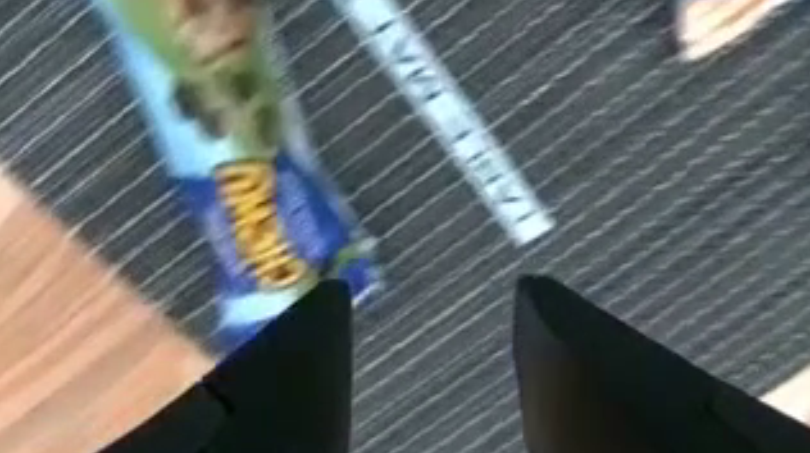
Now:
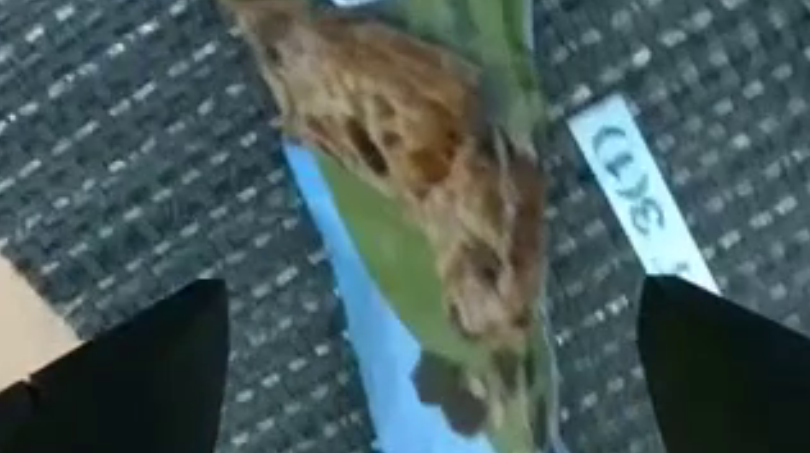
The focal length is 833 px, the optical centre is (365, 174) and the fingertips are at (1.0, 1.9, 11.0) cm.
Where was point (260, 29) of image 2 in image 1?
out of view
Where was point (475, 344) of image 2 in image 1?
[205, 68]
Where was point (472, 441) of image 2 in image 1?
[221, 144]
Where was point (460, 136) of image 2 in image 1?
out of view
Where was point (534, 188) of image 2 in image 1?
out of view
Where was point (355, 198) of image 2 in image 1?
out of view
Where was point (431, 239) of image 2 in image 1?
out of view
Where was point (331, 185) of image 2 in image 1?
out of view
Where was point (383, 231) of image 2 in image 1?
out of view
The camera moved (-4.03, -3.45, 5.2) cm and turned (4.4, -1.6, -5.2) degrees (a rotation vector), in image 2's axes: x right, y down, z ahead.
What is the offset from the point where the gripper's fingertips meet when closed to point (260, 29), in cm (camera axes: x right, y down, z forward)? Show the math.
Match in image 1: out of view, so can't triangulate
Depth ≈ 10.4 cm
Right of the camera = (x - centre x) × depth / focal length = (260 - 365) × 10.4 / 833 = -1.3 cm
Down from the camera = (y - centre y) × depth / focal length = (29 - 174) × 10.4 / 833 = -1.8 cm
From the fingertips = (right, down, depth) - fingertips = (-1.3, -1.8, 10.4) - (1.0, 1.9, 11.0) = (-2.3, -3.7, -0.6) cm
Would the fingertips close on that exact spot? no
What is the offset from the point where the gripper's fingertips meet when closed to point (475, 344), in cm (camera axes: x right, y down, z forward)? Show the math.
Match in image 1: (205, 68)
Lens distortion: small
Corrected for the turn = (205, 68) rotated by (-4.4, 1.6, 5.2) degrees = (237, 120)
Disparity in x = 237 - 475 = -238 px
Pixels from centre = 237 - 365 = -128 px
Depth = (focal length × move right - pixels from centre × move ahead) / disparity = (833 × (-4.03) - (-128) × 5.2) / (-238) = (-3356.99 - (-665.6)) / (-238) = -2691.39 / (-238) = 11.3 cm
Right of the camera = (x - centre x) × depth / focal length = (475 - 365) × 11.3 / 833 = 1.5 cm
Down from the camera = (y - centre y) × depth / focal length = (344 - 174) × 11.3 / 833 = 2.3 cm
From the fingertips = (right, down, depth) - fingertips = (1.5, 2.3, 11.3) - (1.0, 1.9, 11.0) = (0.5, 0.4, 0.3) cm
Would the fingertips close on that exact spot? yes
